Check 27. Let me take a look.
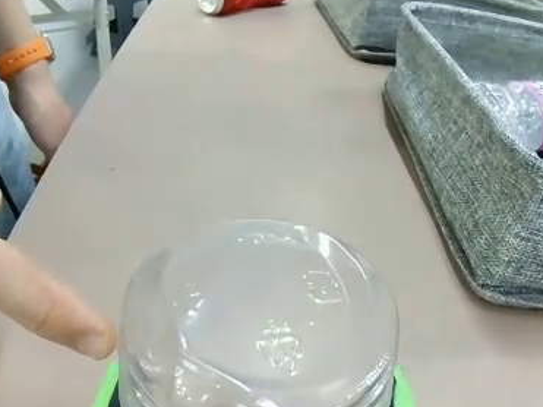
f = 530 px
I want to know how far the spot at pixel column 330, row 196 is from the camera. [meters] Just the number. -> 0.33
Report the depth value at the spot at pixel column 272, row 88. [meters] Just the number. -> 0.46
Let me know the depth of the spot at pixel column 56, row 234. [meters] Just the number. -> 0.28
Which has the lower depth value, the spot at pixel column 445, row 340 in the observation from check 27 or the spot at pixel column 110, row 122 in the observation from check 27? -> spot at pixel column 445, row 340 in the observation from check 27
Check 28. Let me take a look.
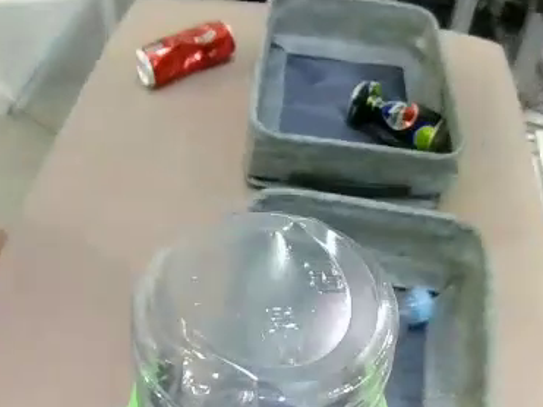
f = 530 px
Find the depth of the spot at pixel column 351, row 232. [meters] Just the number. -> 0.50
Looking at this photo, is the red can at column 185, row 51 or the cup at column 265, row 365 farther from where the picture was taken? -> red can
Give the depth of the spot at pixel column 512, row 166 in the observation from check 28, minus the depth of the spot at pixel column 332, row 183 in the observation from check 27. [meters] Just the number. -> 0.29
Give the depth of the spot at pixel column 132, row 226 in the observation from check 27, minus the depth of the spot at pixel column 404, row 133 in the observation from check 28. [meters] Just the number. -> -0.30
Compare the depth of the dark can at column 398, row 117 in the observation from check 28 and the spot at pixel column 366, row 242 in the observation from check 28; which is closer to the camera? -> spot at pixel column 366, row 242 in the observation from check 28
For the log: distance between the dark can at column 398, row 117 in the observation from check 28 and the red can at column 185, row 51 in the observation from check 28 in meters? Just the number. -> 0.28
